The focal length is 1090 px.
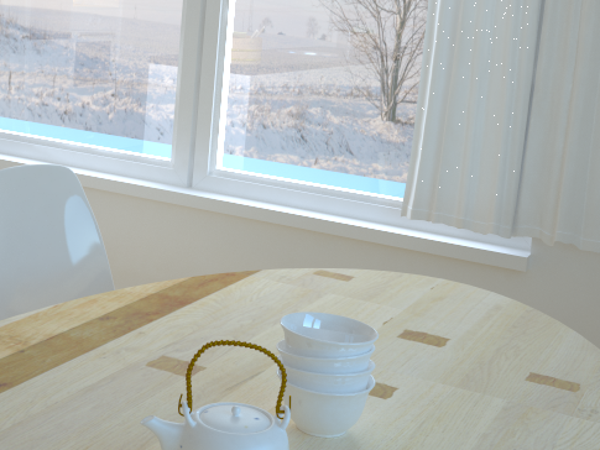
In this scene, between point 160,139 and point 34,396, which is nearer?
point 34,396

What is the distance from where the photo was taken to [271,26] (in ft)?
13.7

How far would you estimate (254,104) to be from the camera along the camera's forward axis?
4268mm

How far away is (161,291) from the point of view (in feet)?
7.77

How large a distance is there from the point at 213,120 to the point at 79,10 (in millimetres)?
788

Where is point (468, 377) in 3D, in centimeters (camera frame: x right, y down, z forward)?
(30, 27, 205)

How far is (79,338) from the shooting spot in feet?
6.66

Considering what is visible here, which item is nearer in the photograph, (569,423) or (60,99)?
(569,423)

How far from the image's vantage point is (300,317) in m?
1.78

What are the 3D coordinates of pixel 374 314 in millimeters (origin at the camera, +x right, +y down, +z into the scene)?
(152, 183, 2363)

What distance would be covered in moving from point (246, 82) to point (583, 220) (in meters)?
1.37

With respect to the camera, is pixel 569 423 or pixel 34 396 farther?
pixel 569 423

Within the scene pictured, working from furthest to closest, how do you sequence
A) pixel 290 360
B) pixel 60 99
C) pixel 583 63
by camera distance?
pixel 60 99
pixel 583 63
pixel 290 360

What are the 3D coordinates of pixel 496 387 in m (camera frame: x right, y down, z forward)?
(0.34, 0.28, 2.02)

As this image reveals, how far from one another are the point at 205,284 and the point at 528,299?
174 centimetres

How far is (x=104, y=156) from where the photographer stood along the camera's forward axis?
4.57 metres

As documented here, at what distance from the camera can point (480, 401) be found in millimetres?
1944

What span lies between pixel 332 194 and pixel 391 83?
0.48 meters

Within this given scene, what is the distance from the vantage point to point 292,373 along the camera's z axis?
169 centimetres

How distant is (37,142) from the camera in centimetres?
470

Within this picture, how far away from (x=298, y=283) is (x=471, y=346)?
0.47m

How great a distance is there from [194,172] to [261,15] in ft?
2.26

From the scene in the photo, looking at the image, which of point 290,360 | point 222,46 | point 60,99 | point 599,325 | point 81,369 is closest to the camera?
point 290,360
